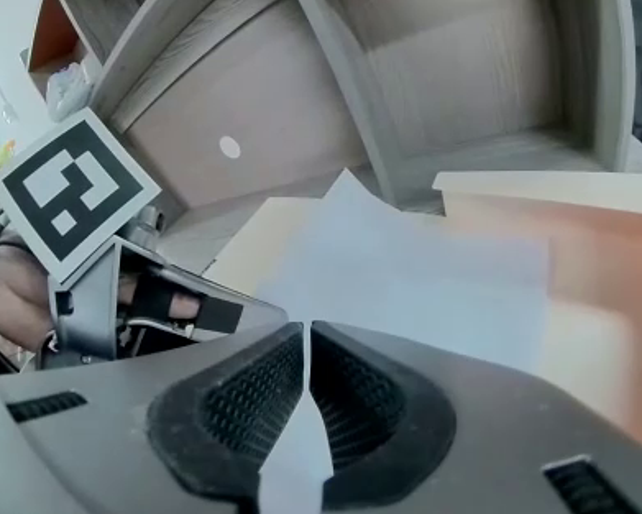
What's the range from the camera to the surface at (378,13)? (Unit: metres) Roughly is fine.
0.20 metres, roughly.

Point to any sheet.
(417,258)

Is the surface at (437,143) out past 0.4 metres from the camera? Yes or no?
no

